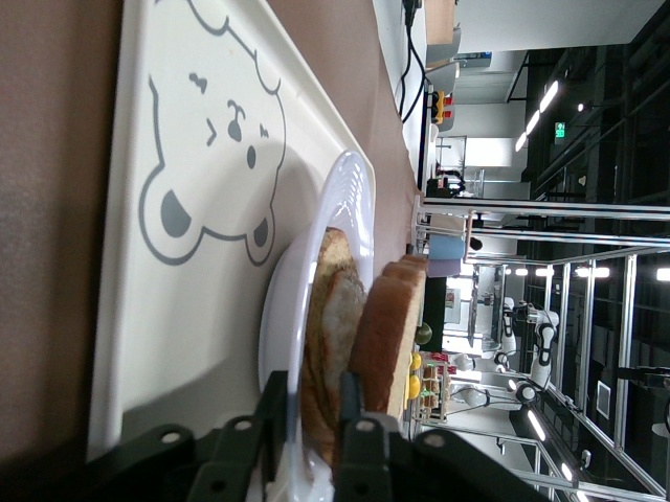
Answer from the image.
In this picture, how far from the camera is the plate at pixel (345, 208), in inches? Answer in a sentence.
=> It's roughly 9.2 in from the lens.
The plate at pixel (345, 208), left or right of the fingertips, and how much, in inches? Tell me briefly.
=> Best guess: 0.6 in right.
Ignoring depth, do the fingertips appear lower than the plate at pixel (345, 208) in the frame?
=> Yes.
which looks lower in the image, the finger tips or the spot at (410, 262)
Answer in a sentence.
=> The finger tips are lower in the image.
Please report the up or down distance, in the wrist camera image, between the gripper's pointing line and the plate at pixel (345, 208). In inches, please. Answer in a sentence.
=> You need 3.3 in up.
